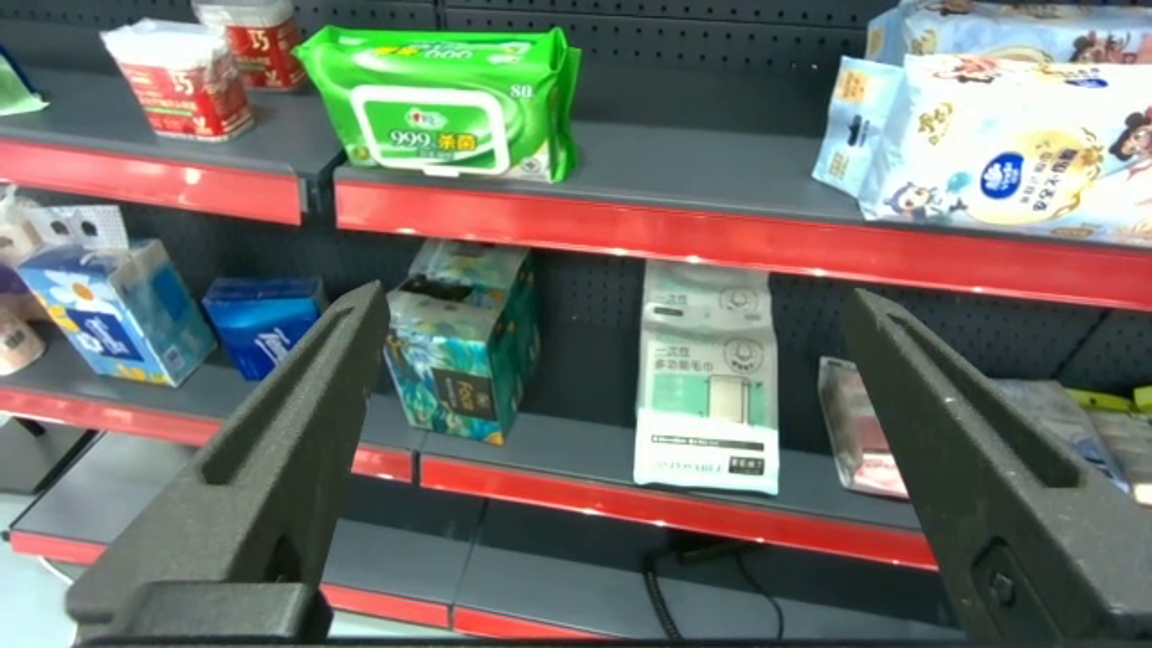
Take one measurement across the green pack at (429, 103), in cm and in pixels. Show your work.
True span ≈ 18.1 cm
Edge pixels: (326, 103), (569, 105)
Span in the image = √((569 - 326)² + (105 - 103)²) = 243 px
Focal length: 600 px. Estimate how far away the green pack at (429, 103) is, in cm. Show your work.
Distance = focal length × true span / span in the image = 600 × 18.1 / 243 = 44.7 cm
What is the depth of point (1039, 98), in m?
0.37
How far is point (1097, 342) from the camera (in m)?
0.80
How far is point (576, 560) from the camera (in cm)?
99.3
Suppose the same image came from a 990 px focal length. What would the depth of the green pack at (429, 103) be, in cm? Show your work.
Distance = focal length × true span / span in the image = 990 × 18.1 / 243 = 73.7 cm
